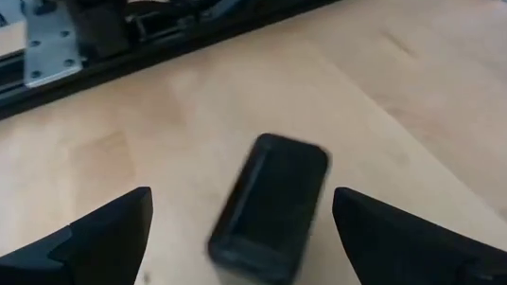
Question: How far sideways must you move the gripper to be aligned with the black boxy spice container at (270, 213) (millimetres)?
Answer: 9 mm right

